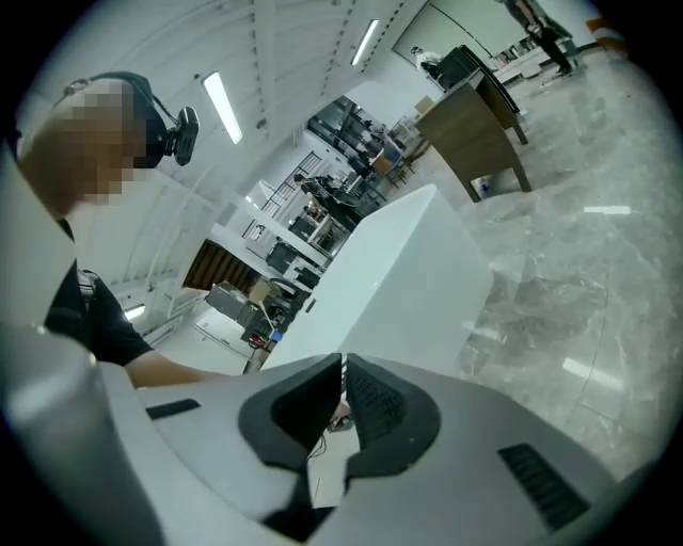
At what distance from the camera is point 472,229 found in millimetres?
903

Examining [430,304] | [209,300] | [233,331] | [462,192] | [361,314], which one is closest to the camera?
[361,314]

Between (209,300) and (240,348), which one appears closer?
(209,300)

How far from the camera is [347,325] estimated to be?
446 millimetres

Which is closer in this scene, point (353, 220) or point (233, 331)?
point (353, 220)

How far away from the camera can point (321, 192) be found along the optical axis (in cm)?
232.7

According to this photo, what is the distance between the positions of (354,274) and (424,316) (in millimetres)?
301

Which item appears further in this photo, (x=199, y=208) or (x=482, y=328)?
(x=199, y=208)

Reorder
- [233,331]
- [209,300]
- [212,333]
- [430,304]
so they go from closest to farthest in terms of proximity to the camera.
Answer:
1. [430,304]
2. [209,300]
3. [212,333]
4. [233,331]

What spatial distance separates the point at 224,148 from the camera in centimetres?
180.0

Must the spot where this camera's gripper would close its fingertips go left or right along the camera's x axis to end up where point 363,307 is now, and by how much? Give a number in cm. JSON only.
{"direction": "right", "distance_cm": 5.9}

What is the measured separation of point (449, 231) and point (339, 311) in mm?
480

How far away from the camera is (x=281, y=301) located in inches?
119.53

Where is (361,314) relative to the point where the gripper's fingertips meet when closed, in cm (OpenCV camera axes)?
(5.3, 5.1, 31.8)

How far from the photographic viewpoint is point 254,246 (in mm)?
3871

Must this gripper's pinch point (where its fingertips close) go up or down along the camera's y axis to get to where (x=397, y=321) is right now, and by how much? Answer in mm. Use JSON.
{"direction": "down", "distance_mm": 86}

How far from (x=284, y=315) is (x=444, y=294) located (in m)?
3.042

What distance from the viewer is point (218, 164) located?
1.959m

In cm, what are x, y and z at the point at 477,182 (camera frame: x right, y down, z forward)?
(109.9, -76.3, 99.8)

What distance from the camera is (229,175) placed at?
235.8 cm

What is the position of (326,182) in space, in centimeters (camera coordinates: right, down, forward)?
(-29.3, -149.4, 239.1)

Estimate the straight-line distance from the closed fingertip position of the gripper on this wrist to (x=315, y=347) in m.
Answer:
0.496

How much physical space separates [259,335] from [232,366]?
5.494 feet

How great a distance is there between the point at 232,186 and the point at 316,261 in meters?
2.318

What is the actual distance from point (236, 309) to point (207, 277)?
4.049ft

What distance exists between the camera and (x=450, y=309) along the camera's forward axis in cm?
53.7

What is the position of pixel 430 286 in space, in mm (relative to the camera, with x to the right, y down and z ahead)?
(282, 36, 490)
